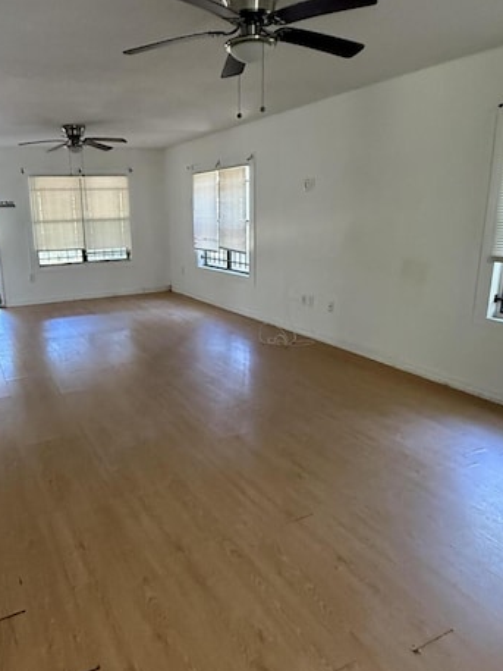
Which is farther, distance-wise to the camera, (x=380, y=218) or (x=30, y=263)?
(x=30, y=263)

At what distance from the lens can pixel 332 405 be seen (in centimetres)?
396

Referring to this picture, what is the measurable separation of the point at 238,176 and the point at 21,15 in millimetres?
4269

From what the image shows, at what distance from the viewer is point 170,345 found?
218 inches

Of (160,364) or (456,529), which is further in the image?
(160,364)

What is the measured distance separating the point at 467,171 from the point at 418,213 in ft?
1.70

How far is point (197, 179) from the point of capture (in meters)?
7.63

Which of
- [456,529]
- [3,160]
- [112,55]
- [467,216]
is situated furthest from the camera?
[3,160]

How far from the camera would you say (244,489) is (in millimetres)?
2766

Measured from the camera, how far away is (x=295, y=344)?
5661 mm

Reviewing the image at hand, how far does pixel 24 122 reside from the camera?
542cm

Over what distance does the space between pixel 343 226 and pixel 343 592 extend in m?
3.90

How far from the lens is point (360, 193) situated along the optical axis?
503 cm

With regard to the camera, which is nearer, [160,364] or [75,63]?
[75,63]

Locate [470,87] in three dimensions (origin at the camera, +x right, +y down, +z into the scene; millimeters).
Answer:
(1608, -1873, 3991)

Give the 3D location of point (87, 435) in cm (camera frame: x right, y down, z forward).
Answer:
(-117, 70, 333)

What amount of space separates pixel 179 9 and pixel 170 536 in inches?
107

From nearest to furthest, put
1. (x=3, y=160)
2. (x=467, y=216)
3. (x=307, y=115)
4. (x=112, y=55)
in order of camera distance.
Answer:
(x=112, y=55)
(x=467, y=216)
(x=307, y=115)
(x=3, y=160)

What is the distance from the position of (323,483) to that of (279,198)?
4.04m

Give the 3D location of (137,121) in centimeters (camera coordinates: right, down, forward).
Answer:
(-141, -257, 582)

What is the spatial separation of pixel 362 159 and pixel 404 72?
0.80 m

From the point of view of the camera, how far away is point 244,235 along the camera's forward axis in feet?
22.2

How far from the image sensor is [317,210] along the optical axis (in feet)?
18.2
